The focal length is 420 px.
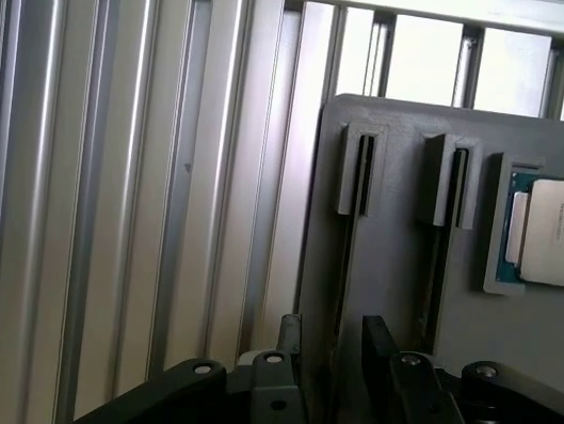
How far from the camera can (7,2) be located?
184 millimetres

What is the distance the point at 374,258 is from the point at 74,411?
0.154 metres

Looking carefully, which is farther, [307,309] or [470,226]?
[307,309]

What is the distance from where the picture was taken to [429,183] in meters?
0.163

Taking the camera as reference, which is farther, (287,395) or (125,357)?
(125,357)

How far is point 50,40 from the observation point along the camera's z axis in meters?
0.184

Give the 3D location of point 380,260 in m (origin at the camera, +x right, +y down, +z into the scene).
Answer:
(0.042, 0.021, 0.178)

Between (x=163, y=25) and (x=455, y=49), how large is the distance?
5.02 inches

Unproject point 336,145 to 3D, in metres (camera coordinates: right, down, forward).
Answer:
(0.023, -0.028, 0.178)

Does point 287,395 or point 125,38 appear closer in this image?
point 287,395

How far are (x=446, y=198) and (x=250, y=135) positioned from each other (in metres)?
0.086

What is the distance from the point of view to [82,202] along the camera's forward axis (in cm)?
18.9

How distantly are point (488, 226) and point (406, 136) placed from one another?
0.168 feet

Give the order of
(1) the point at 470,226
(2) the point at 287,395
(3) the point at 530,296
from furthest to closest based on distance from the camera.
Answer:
(3) the point at 530,296 > (1) the point at 470,226 > (2) the point at 287,395

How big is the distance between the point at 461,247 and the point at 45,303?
0.606ft

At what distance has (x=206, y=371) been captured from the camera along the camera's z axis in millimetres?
102

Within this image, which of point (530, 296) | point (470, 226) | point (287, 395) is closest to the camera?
point (287, 395)

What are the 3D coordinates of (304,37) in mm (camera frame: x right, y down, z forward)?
(10, -75, 181)

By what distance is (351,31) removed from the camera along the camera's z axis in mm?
179

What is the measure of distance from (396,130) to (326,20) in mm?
57

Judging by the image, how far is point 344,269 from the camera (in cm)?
17.7

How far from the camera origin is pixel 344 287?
175 mm

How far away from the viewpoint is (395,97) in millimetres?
180
